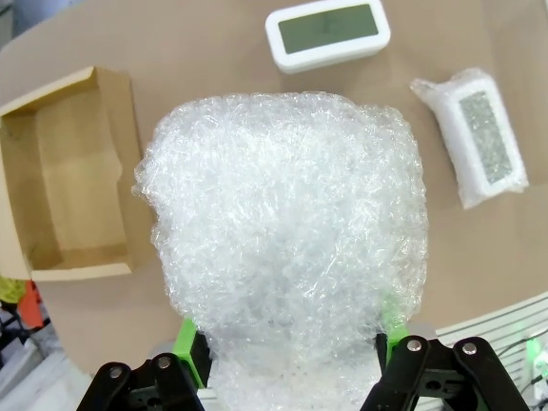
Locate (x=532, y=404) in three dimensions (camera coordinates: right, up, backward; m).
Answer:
(0.666, -0.523, -0.605)

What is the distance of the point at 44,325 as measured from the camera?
144.3cm

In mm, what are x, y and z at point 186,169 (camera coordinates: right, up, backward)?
(-25, 10, -96)

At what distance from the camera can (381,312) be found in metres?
0.109

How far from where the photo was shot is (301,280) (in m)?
0.104

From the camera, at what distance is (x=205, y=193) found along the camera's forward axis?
9.6 centimetres

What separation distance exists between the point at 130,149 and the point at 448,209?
1.380 feet

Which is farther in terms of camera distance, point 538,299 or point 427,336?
point 538,299

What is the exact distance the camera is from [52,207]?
461 millimetres

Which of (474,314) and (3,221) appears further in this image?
(474,314)

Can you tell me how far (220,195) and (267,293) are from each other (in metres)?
0.035

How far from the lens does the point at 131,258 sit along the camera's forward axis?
376mm

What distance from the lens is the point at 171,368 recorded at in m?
0.098

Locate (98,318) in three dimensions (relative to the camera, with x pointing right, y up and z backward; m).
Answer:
(-0.286, -0.182, -0.492)

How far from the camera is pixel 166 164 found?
0.315 ft

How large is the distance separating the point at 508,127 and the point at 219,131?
39.5 cm

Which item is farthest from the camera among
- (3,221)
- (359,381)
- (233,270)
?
(3,221)

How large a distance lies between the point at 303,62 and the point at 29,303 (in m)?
1.667

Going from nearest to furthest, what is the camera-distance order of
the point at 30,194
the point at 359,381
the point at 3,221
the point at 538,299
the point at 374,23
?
the point at 359,381
the point at 374,23
the point at 3,221
the point at 30,194
the point at 538,299

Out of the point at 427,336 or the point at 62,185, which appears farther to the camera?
the point at 62,185

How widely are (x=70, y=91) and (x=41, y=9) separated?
1535 millimetres

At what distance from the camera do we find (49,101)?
401 millimetres

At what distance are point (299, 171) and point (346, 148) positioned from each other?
15 mm
